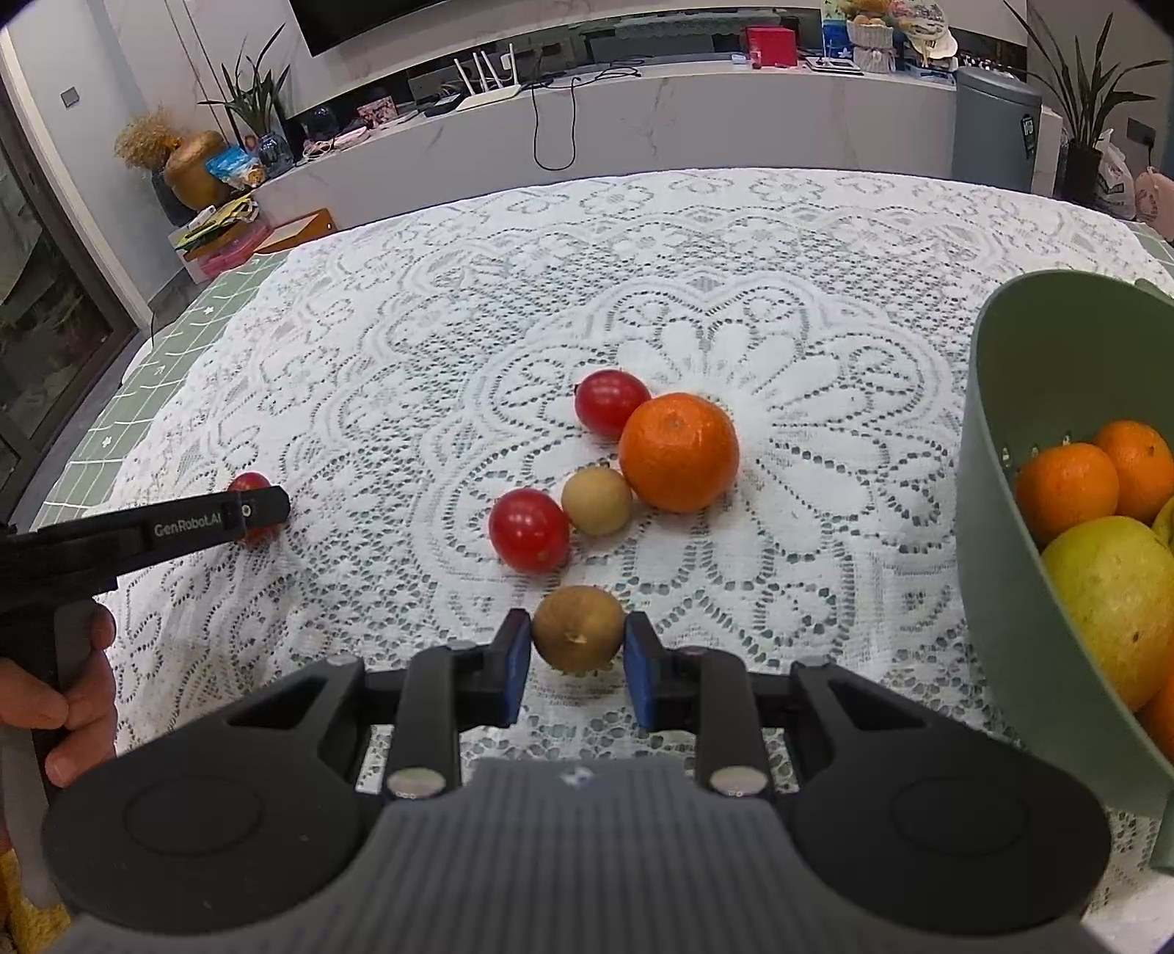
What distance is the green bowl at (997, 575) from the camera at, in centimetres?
Maybe 10.3 centimetres.

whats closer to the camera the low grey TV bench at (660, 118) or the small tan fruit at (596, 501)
The small tan fruit sits closer.

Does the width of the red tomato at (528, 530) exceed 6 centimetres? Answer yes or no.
No.

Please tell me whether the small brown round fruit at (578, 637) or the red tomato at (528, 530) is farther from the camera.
The red tomato is further away.

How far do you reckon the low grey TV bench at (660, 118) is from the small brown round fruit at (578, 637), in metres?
It's about 1.615 metres.

